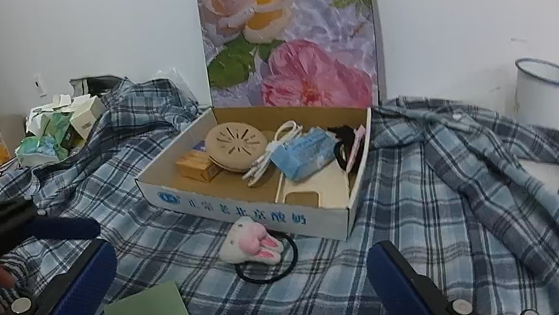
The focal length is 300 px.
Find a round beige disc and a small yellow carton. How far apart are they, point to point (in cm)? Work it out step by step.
Round beige disc: pixel (237, 138), depth ≈ 37.7 cm
Small yellow carton: pixel (198, 166), depth ≈ 36.0 cm
Difference across the image ≈ 5.8 cm
Depth difference = 37.7 - 36.0 = 1.7 cm
Total distance = sqrt(difference across the image^2 + depth difference^2) = sqrt(5.8^2 + 1.7^2) = 6.0 cm
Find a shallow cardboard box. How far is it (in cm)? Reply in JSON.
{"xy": [255, 208], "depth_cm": 25.8}
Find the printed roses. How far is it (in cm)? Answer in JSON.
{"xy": [268, 20], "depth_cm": 42.2}
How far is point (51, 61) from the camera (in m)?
0.817
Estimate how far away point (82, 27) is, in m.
0.670
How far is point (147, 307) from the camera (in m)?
0.213
